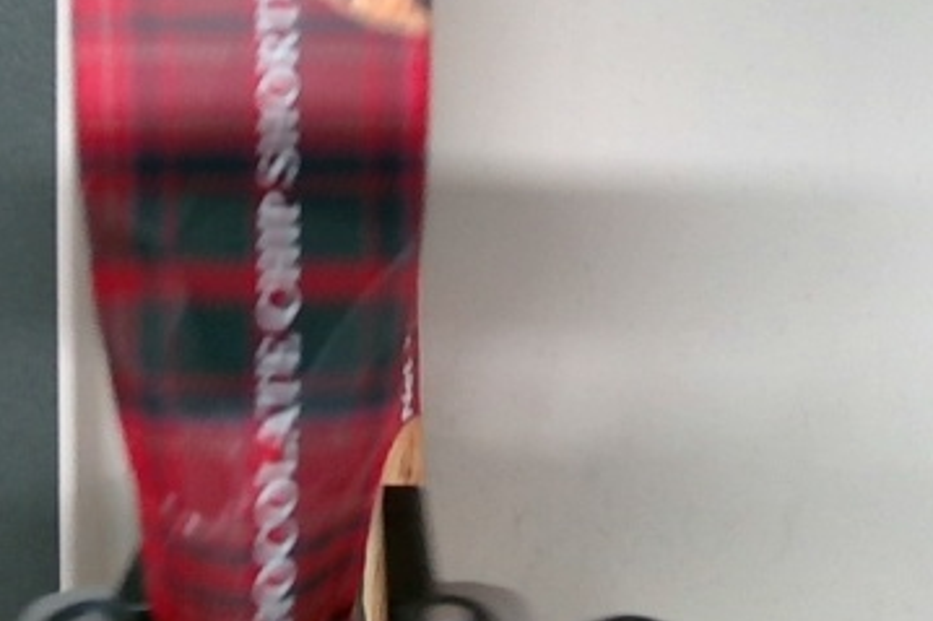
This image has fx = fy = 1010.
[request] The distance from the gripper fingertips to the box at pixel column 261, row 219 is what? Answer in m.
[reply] Close to 0.079 m.
